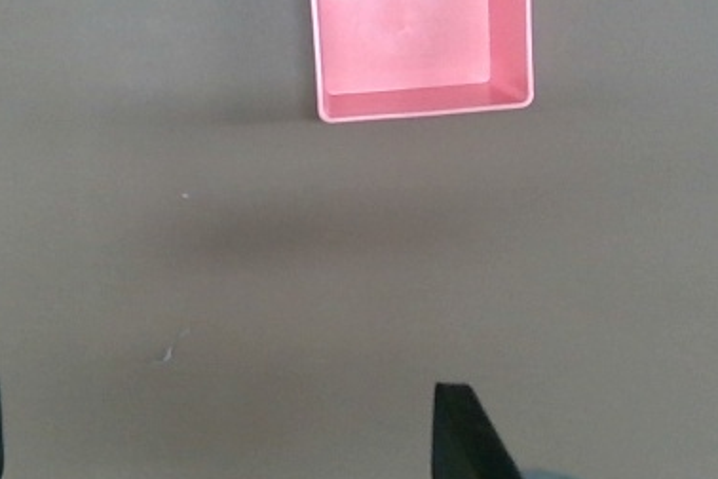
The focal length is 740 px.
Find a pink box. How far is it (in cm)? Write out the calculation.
Position in the image: (418, 37)
Edge pixels: (315, 40), (531, 24)
Span in pixels = √((531 − 315)² + (40 − 24)²) = 217 px
Physical span ≈ 15.4 cm
Distance from the camera = focal length × physical span / span in pixels = 740 × 15.4 / 217 = 52.5 cm
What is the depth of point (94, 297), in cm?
59.1
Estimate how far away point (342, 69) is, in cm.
55.7
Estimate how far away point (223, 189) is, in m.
0.575
